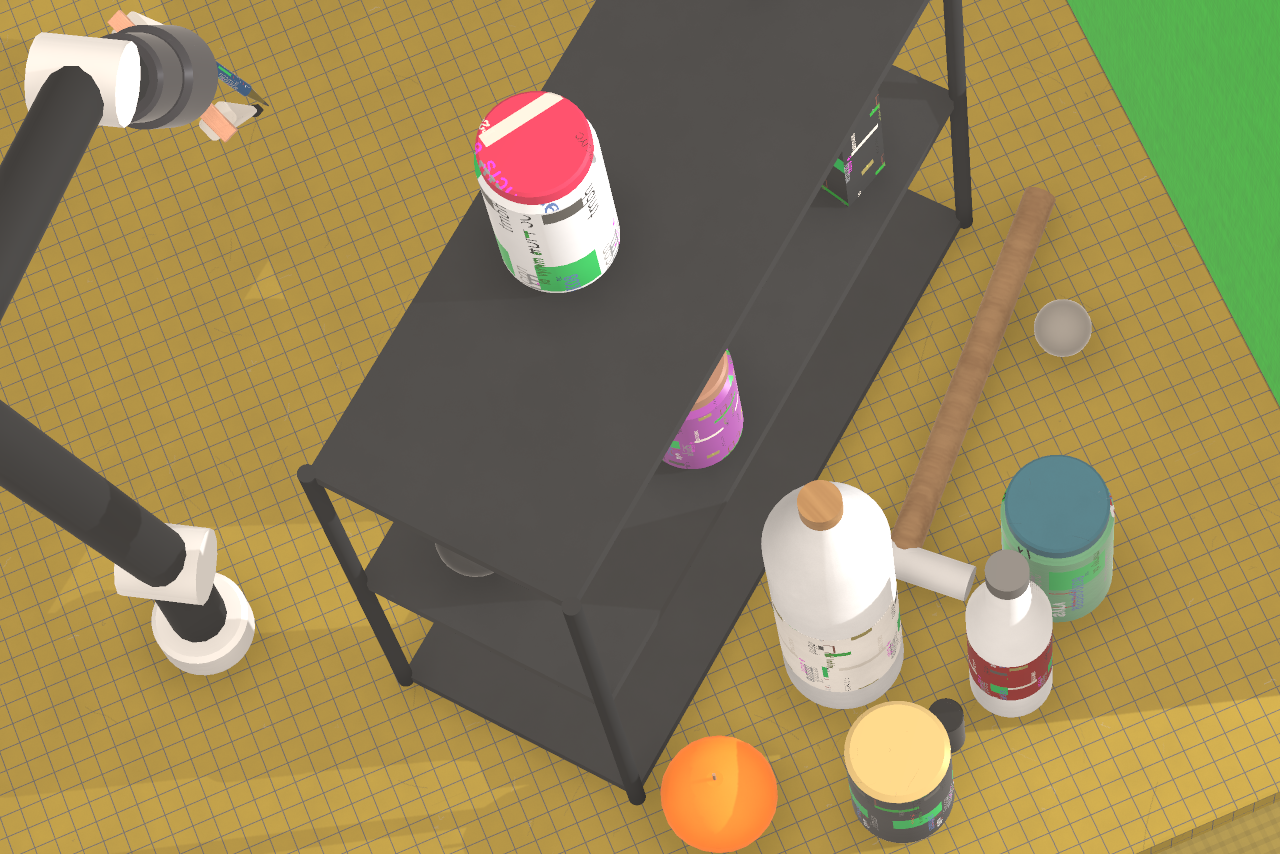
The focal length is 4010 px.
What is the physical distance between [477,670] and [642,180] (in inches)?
18.93

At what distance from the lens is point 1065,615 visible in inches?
113.94

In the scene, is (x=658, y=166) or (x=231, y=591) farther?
(x=231, y=591)

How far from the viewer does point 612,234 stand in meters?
2.562

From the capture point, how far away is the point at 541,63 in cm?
312.5

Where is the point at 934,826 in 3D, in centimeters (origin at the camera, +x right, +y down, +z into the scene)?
(20.9, 28.4, 284.6)

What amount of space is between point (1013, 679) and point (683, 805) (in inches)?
9.77

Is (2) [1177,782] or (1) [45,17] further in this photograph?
(1) [45,17]

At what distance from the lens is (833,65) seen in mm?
2630

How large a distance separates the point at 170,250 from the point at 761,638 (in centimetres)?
56.2

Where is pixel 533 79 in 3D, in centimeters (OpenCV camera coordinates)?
(-8.3, -27.1, 312.0)

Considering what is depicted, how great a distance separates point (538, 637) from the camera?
2.719 meters

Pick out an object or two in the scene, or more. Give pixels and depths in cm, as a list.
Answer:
- can (899, 771): 277.0 cm
- bottle (1009, 638): 274.8 cm

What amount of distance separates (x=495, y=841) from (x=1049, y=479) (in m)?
0.480

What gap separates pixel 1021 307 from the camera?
3.009 m

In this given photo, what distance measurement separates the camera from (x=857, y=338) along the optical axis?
2.999 metres

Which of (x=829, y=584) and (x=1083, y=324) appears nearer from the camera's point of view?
(x=829, y=584)

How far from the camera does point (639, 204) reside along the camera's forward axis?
2.606 meters
